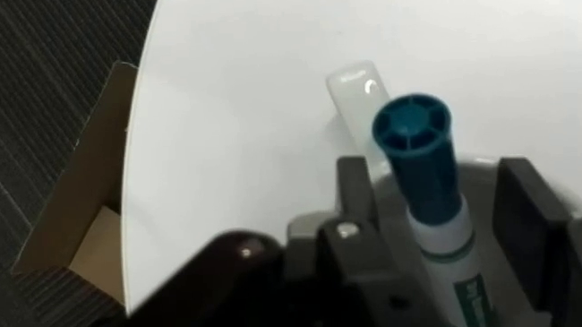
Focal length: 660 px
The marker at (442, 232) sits 17.8 centimeters from the camera.
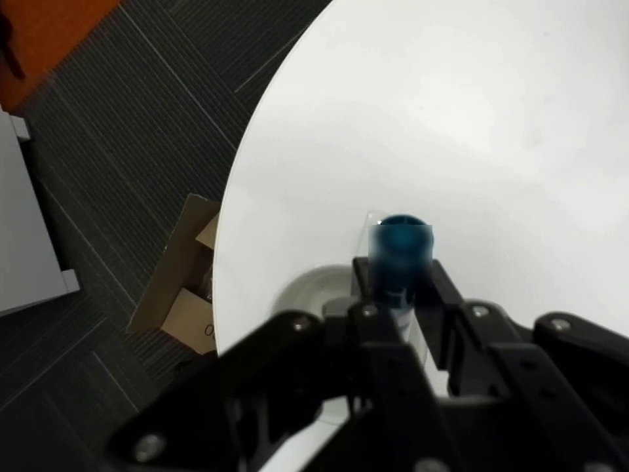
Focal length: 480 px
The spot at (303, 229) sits 36.7 centimeters from the camera.
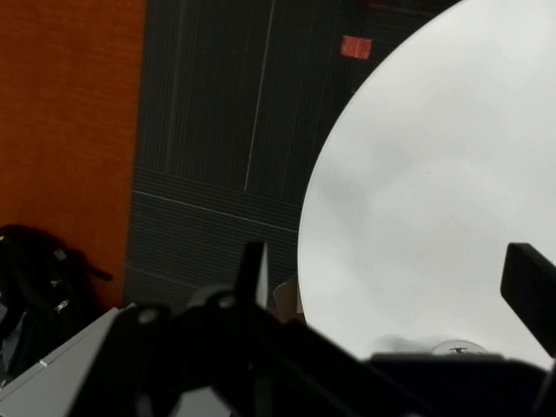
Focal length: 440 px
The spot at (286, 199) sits 123.0 centimeters from the camera.
